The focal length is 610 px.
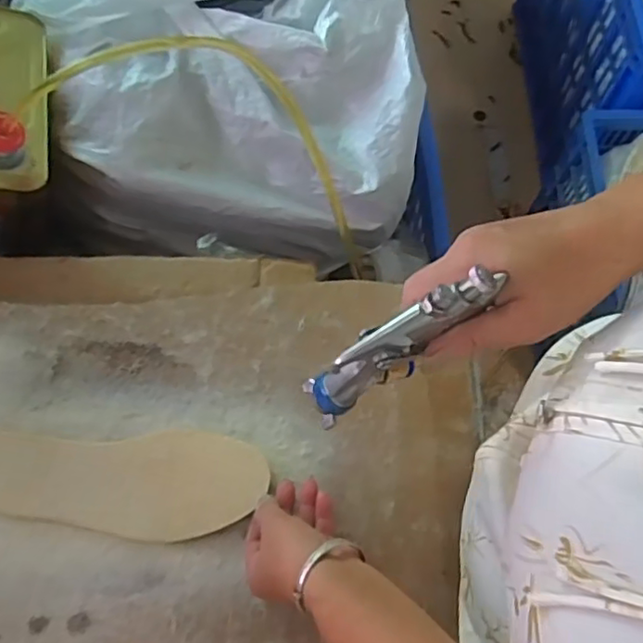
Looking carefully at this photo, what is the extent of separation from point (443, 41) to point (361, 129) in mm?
1156

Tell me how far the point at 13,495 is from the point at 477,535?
1.263ft

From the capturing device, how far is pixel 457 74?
5.339ft

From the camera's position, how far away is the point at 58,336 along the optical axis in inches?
23.13

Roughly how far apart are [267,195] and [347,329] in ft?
0.651

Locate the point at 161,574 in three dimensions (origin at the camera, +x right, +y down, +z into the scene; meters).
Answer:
(-0.134, 0.214, 0.514)

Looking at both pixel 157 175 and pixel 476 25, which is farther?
pixel 476 25

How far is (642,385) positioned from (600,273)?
2.85 inches

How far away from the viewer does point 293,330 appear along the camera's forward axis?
608 millimetres

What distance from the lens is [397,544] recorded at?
0.537 m

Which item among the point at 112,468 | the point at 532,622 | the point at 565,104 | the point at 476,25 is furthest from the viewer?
the point at 476,25

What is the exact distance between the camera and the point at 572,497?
0.266 metres

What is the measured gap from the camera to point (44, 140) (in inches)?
25.60

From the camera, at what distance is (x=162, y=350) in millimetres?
587

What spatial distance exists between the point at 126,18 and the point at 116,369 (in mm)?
415

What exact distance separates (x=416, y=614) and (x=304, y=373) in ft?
0.825

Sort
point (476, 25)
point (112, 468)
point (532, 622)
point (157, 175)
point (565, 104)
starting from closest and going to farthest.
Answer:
point (532, 622) → point (112, 468) → point (157, 175) → point (565, 104) → point (476, 25)

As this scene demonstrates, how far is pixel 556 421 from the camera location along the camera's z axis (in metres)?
0.295

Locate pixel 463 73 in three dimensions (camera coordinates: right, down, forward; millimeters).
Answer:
(382, -661, 1632)

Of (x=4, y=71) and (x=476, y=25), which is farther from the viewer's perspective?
(x=476, y=25)

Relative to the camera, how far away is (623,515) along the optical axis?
0.793 feet

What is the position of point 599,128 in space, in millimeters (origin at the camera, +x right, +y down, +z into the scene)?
(530, -366, 1157)

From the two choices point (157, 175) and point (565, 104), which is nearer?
point (157, 175)
